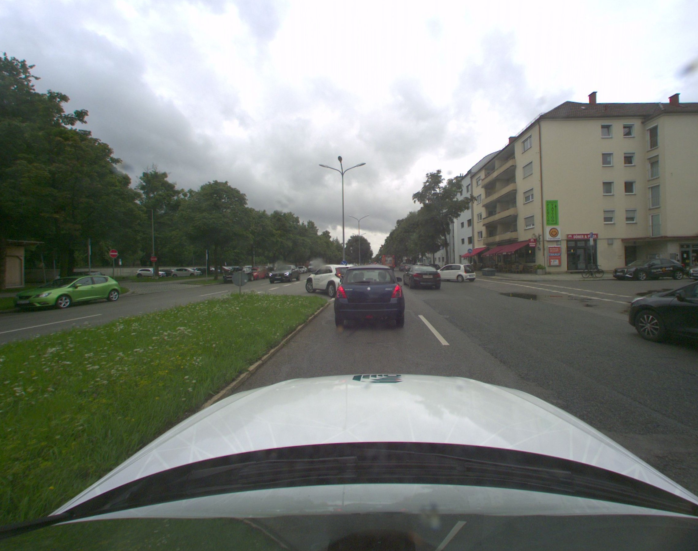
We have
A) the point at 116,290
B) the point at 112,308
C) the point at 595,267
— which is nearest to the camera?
the point at 112,308

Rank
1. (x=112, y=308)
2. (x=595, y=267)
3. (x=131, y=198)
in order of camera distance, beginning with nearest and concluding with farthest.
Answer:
(x=112, y=308) → (x=131, y=198) → (x=595, y=267)

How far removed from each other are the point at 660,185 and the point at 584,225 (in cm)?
754

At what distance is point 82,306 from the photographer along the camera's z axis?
15.2 metres

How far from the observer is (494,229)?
4067 cm

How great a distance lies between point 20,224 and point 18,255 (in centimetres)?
634

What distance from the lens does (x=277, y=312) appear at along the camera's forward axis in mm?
7712

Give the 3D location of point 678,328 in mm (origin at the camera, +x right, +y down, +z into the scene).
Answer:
(5832, 930, 4805)

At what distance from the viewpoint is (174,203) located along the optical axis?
40063mm

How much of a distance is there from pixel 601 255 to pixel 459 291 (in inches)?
822

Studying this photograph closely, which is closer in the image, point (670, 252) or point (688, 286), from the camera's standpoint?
point (688, 286)

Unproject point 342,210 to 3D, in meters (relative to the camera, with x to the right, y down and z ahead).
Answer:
(-0.43, -5.74, 26.51)

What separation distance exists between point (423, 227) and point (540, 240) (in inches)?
485

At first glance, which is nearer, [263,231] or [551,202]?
[551,202]

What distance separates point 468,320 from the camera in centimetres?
758

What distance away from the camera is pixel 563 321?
7.21 metres

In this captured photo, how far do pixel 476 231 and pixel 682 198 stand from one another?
2293cm

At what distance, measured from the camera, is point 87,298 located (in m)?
15.5

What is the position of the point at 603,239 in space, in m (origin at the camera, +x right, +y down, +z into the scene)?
(24.30, -3.40, 26.12)

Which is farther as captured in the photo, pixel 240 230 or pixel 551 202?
pixel 240 230

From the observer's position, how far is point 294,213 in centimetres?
5853

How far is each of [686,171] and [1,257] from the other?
5407cm

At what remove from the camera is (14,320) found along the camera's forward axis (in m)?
11.2
